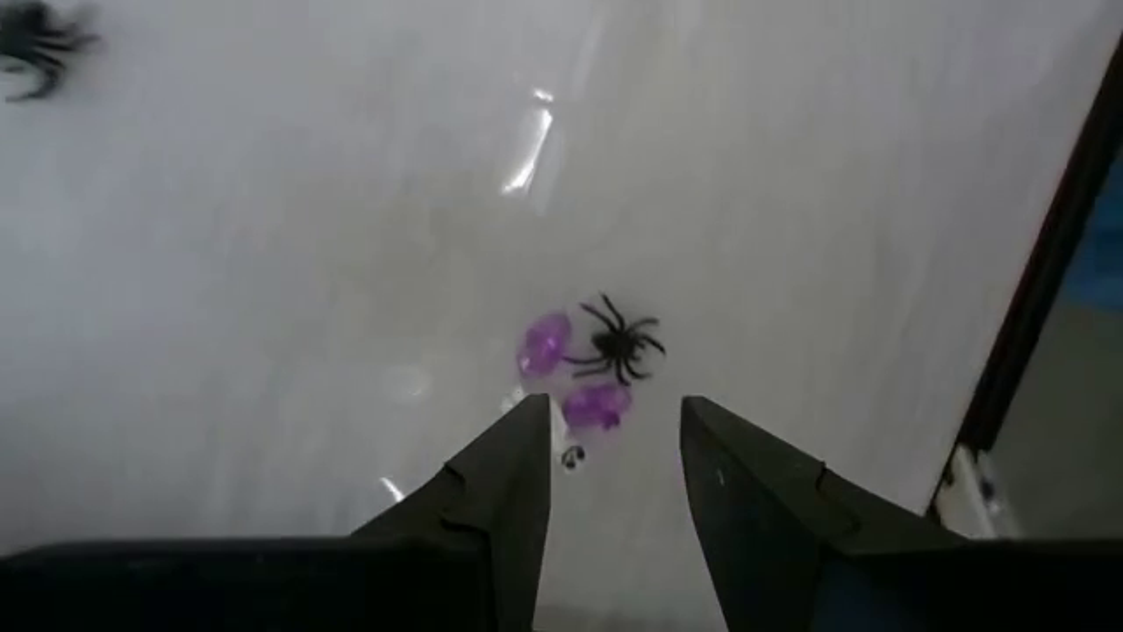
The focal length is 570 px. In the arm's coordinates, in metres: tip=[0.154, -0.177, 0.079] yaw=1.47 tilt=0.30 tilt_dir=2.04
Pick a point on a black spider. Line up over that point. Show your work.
Black spider: at (618, 343)
Where the gripper would land: (534, 334)
Gap right in the image ~ 0.029 m
Gap up in the image ~ -0.005 m
Image right, in the arm's axes = (cos(yaw), sin(yaw)) = (cos(1.47), sin(1.47)) = (0.101, 0.995)
Image up, in the arm's axes = (-sin(yaw), cos(yaw)) = (-0.995, 0.101)
Move = gap right * image right + gap up * image up = 0.029 * (0.101, 0.995) + (-0.005) * (-0.995, 0.101) = (0.008, 0.028) m
Target = tip + move = (0.154, -0.177) + (0.008, 0.028) = (0.162, -0.149) m
Length of the move = sqrt(0.008**2 + 0.028**2) = 0.029 m
Lined up before the move (within 0.02 m)? 0.029 >= 0.02, so no
